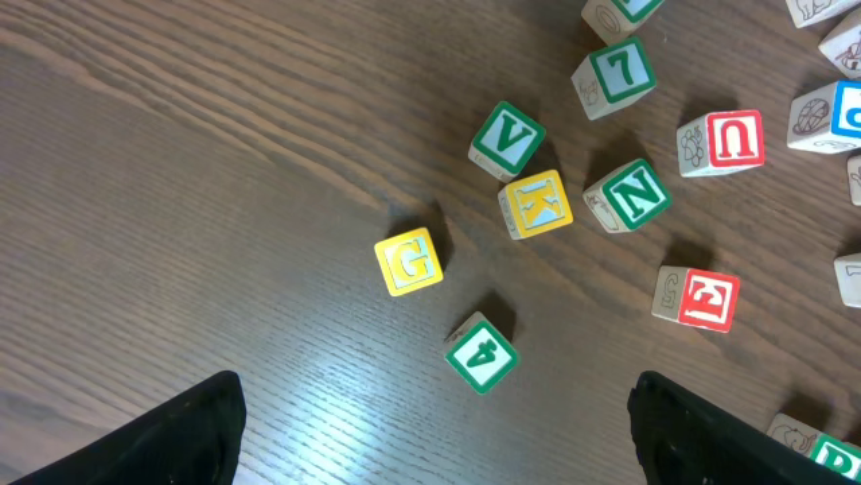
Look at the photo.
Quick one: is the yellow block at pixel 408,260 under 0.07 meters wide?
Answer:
Yes
